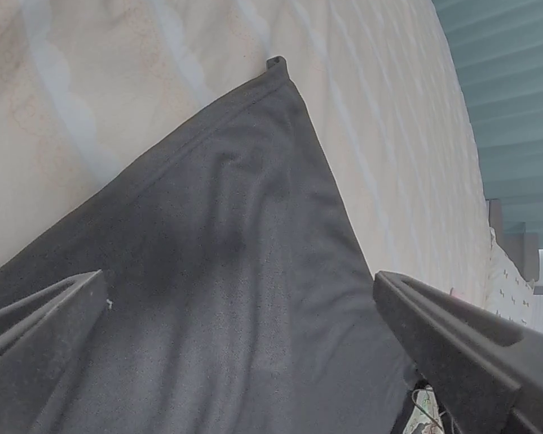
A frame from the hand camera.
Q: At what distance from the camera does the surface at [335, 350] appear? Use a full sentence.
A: The z-distance from the camera to the surface at [335, 350] is 28.3 cm.
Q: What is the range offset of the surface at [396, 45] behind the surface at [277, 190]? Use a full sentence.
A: How much farther the surface at [396, 45] is than the surface at [277, 190] from the camera: 21.7 cm.
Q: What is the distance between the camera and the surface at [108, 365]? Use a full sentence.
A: The range from the camera to the surface at [108, 365] is 13.8 cm.
